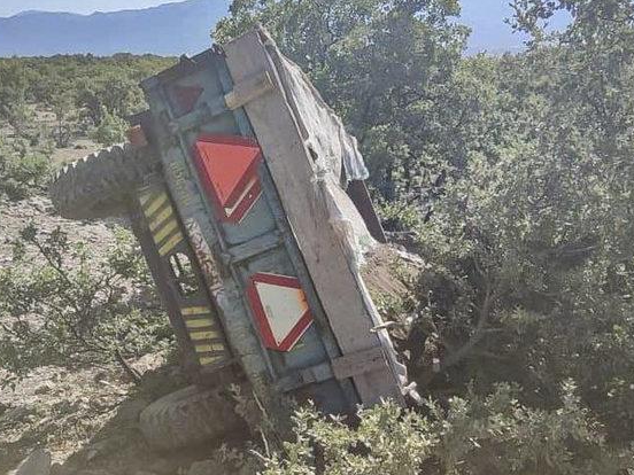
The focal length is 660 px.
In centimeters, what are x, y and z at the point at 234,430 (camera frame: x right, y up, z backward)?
(-61, -143, -486)

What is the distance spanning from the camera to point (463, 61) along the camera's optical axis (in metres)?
11.7

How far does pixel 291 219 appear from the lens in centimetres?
427

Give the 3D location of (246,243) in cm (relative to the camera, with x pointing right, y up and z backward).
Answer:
(-47, -4, -432)

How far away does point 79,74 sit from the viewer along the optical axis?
121ft

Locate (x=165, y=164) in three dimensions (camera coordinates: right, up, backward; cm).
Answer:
(-101, 49, -438)

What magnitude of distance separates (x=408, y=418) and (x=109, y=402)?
3.98 meters

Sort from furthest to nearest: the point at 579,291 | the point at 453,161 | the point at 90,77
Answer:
1. the point at 90,77
2. the point at 453,161
3. the point at 579,291

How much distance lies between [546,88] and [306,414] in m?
3.45

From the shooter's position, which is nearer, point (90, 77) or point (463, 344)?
point (463, 344)

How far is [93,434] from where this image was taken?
5.50 metres

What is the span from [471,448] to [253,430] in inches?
62.9

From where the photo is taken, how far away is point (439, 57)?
429 inches

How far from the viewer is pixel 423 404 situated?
13.9ft

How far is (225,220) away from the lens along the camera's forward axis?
4316 mm

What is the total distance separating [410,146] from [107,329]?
19.8ft

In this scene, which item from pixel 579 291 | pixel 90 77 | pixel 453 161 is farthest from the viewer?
pixel 90 77

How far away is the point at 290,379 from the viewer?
437 centimetres

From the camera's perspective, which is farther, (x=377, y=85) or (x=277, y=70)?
(x=377, y=85)

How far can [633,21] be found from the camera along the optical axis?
15.2 ft

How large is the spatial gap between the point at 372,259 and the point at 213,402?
1694mm

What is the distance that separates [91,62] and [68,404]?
43587 mm

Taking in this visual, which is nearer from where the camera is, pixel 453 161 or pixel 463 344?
pixel 463 344
